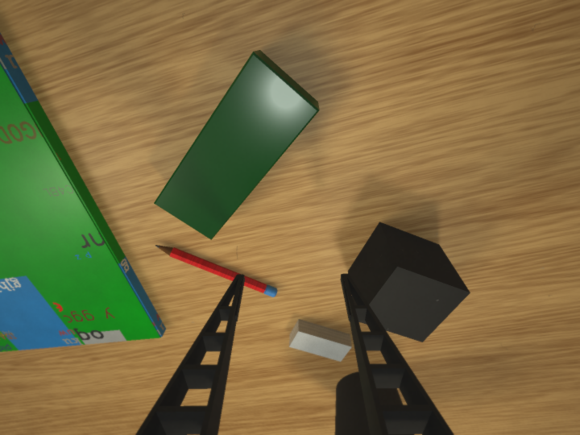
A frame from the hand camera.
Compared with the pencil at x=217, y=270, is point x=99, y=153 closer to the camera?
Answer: yes
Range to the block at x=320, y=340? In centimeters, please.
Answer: roughly 23.9cm
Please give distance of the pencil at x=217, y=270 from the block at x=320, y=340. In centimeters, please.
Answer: roughly 9.8cm
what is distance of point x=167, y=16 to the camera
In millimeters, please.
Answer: roughly 145mm
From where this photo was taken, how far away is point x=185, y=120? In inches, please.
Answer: roughly 6.7in
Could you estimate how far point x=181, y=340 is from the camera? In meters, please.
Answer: roughly 0.266m
